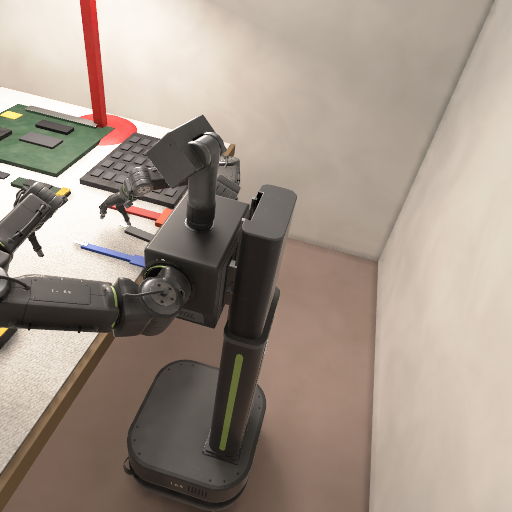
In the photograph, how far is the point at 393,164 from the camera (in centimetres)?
233.0

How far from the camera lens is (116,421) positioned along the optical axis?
5.671 ft

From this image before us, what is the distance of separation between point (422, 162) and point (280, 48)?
958 mm

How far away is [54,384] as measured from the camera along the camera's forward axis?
1.040 m

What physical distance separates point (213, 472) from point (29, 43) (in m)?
2.471

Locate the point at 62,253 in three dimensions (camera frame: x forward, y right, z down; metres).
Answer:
(1.384, -0.635, -0.008)

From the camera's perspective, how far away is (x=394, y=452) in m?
1.504

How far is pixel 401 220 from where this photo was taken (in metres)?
2.406

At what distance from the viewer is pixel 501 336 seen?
1.003 metres

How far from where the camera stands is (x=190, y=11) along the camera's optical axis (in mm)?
2101

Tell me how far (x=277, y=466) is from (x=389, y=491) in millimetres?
441

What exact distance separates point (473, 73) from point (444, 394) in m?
1.366

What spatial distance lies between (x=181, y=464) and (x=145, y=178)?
94.5 centimetres

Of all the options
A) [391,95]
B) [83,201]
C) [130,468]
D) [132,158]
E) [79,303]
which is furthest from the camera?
[391,95]

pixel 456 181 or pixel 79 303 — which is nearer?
pixel 79 303

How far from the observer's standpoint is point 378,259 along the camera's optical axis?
274.6cm

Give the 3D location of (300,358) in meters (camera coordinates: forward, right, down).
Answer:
(2.094, 0.221, 0.509)

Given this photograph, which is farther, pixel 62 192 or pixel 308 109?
pixel 308 109

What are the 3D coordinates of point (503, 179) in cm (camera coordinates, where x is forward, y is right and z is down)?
(122.5, 71.9, -22.2)

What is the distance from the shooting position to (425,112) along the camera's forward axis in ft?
6.970

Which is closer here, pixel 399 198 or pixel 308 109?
pixel 308 109

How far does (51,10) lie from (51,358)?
205.3 centimetres

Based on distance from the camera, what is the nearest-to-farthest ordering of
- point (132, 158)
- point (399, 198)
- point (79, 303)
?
1. point (79, 303)
2. point (132, 158)
3. point (399, 198)
